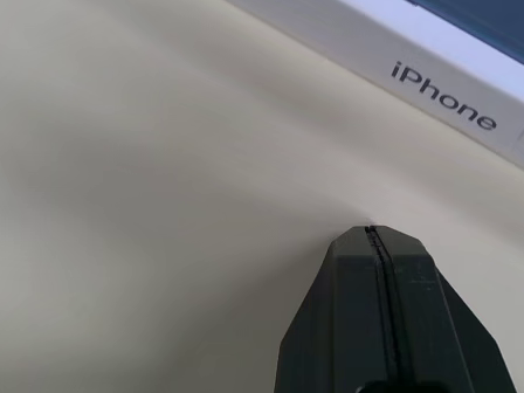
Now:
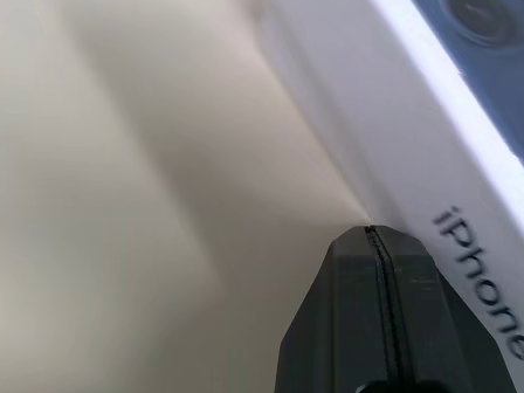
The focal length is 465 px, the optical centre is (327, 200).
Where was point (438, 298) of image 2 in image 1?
on the gripper
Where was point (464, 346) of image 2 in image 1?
on the gripper
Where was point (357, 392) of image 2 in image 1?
on the gripper
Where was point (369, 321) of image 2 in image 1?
on the gripper
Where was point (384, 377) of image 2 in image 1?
on the gripper
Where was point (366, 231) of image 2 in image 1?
on the gripper
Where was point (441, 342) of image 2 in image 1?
on the gripper
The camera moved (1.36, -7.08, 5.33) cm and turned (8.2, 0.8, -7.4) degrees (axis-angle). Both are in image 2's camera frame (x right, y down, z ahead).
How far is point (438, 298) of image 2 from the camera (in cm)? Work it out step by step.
Same point in image 1: it moves with the camera, so can't triangulate
Depth by eye ≈ 6.8 cm
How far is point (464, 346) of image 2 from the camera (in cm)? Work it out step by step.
Same point in image 1: it moves with the camera, so can't triangulate
Depth by eye ≈ 6.4 cm
